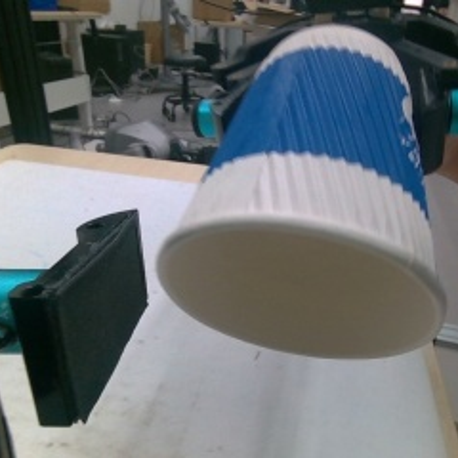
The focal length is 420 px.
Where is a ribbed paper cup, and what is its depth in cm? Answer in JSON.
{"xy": [294, 262], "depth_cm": 8.8}
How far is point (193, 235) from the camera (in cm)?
8.9
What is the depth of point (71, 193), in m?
0.473
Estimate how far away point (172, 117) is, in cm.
311.4
